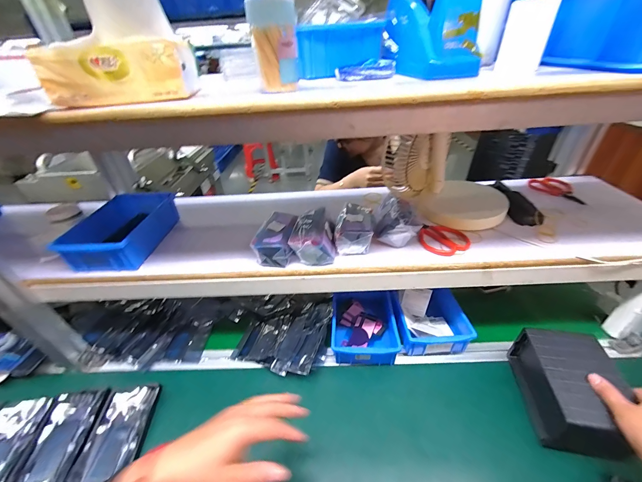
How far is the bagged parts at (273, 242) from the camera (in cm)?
50.0
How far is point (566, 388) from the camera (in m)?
0.400
